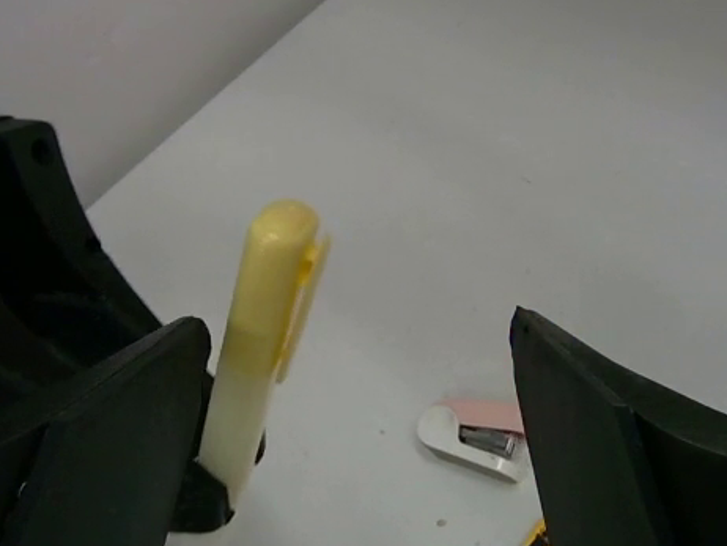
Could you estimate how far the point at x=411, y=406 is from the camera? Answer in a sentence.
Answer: The depth of the point at x=411, y=406 is 41.6 centimeters.
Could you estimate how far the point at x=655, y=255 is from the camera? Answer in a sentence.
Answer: The depth of the point at x=655, y=255 is 39.8 centimeters.
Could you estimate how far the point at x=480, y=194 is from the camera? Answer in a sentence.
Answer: The depth of the point at x=480, y=194 is 48.3 centimeters.
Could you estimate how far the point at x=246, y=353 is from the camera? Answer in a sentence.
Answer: The depth of the point at x=246, y=353 is 15.4 centimeters.
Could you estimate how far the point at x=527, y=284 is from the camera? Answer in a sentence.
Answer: The depth of the point at x=527, y=284 is 42.6 centimeters.
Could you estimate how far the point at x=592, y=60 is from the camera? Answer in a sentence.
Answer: The depth of the point at x=592, y=60 is 50.8 centimeters.
